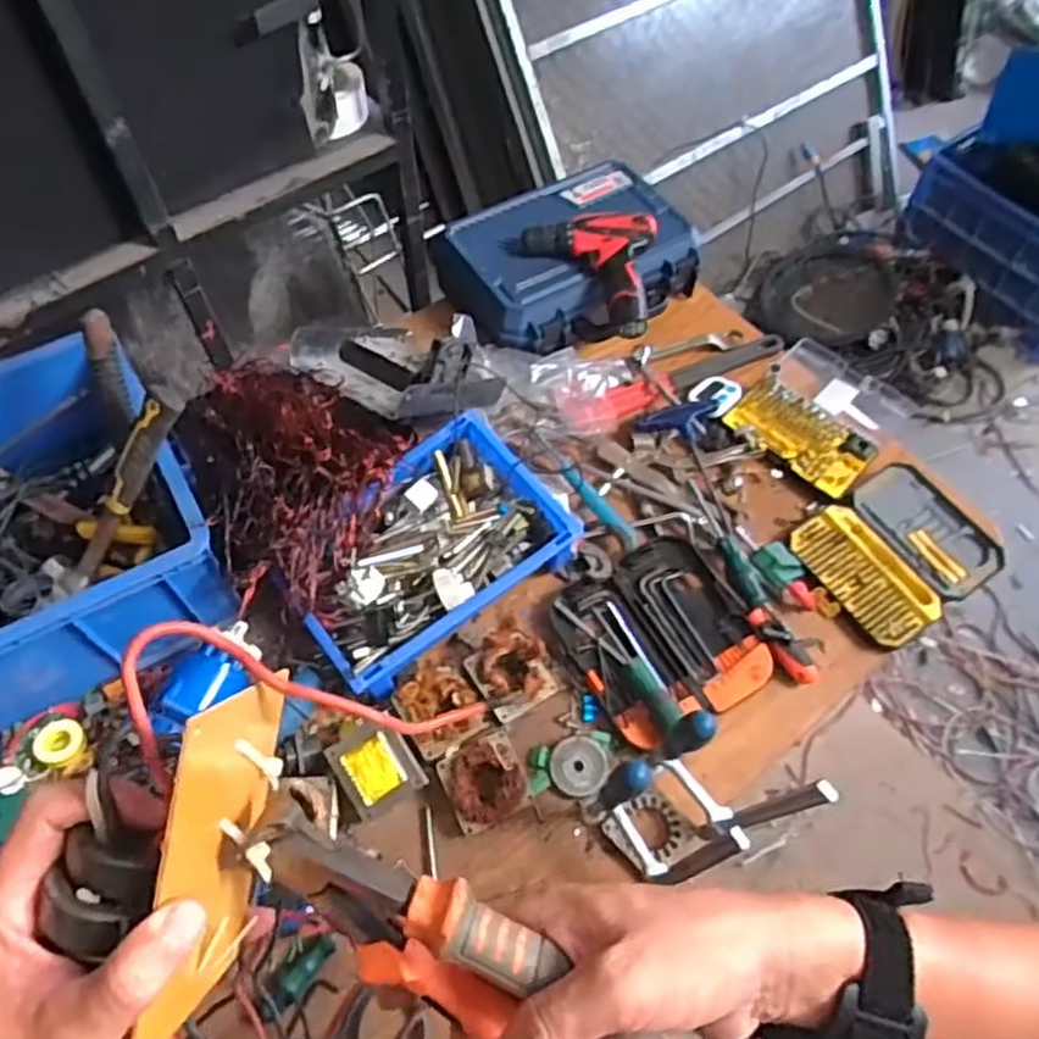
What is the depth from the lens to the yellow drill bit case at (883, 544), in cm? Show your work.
Edges: (834, 603), (956, 501)
True span across the view ~ 20.2 cm
Span in pixels = sqrt((956 - 834)**2 + (603 - 501)**2) = 159 px
Focal length ~ 770 px
Distance from the camera = focal length * true span / span in pixels = 770 * 20.2 / 159 = 97.8 cm
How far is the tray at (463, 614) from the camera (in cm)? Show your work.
Edges: (314, 641), (534, 473)
True span across the view ~ 32.5 cm
Span in pixels = sqrt((534 - 314)**2 + (641 - 473)**2) = 277 px
Distance from the camera = focal length * true span / span in pixels = 770 * 32.5 / 277 = 90.3 cm
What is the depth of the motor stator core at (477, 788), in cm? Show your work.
Edges: (464, 741), (504, 821)
True span across the view ~ 9.3 cm
Span in pixels = sqrt((504 - 464)**2 + (821 - 741)**2) = 89 px
Distance from the camera = focal length * true span / span in pixels = 770 * 9.3 / 89 = 80.5 cm
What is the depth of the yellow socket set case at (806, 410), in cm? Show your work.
Edges: (755, 381), (871, 463)
True span across the view ~ 19.8 cm
Span in pixels = sqrt((871 - 755)**2 + (463 - 381)**2) = 142 px
Distance from the camera = focal length * true span / span in pixels = 770 * 19.8 / 142 = 107.4 cm
